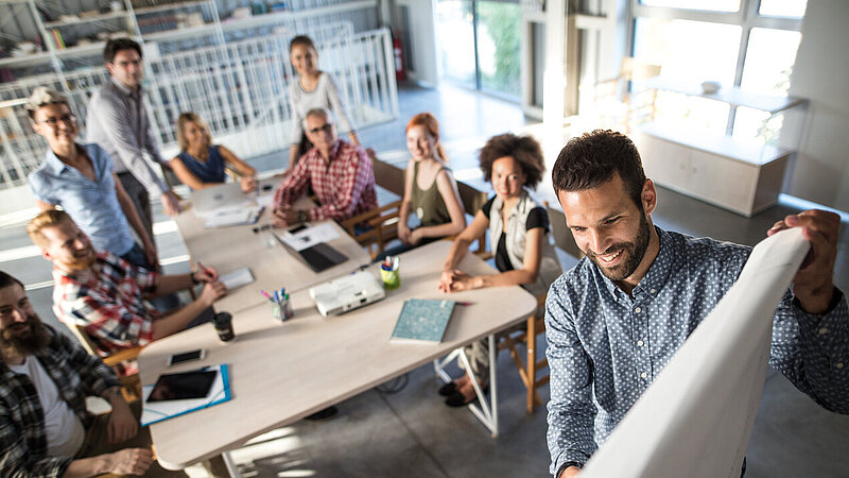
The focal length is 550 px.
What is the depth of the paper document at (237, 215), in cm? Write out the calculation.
Opposite edges: (201, 217), (263, 210)
True size parallel to the image plane ≈ 39.3 cm
Apparent size = √((263 − 201)² + (217 − 210)²) = 62 px
Depth = focal length × true size ÷ apparent size = 550 × 39.3 ÷ 62 = 348.6 cm
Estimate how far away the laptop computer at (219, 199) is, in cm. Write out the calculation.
Opposite edges: (190, 208), (245, 192)
True size parallel to the image plane ≈ 38.6 cm
Apparent size = √((245 − 190)² + (208 − 192)²) = 57 px
Depth = focal length × true size ÷ apparent size = 550 × 38.6 ÷ 57 = 372.5 cm
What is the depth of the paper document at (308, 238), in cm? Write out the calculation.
Opposite edges: (281, 242), (338, 228)
True size parallel to the image plane ≈ 32.7 cm
Apparent size = √((338 − 281)² + (242 − 228)²) = 59 px
Depth = focal length × true size ÷ apparent size = 550 × 32.7 ÷ 59 = 304.8 cm
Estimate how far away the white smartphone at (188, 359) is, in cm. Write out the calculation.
Opposite edges: (168, 361), (204, 353)
True size parallel to the image plane ≈ 15.2 cm
Apparent size = √((204 − 168)² + (361 − 353)²) = 37 px
Depth = focal length × true size ÷ apparent size = 550 × 15.2 ÷ 37 = 225.9 cm
